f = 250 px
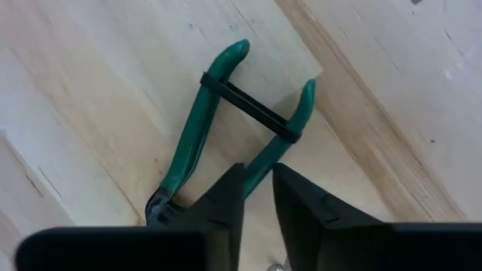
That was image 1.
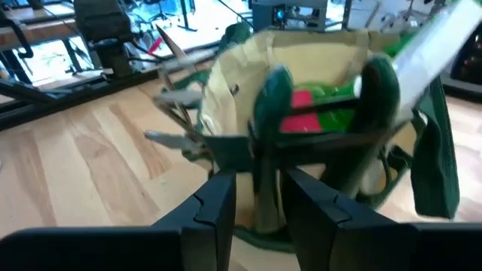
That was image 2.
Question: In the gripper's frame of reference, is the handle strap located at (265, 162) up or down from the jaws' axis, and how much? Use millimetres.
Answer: 17 millimeters up

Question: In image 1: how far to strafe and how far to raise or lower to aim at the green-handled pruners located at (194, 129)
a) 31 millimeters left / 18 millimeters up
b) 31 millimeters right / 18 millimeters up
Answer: a)

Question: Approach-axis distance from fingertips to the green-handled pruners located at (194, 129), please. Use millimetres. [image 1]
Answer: 9 millimeters

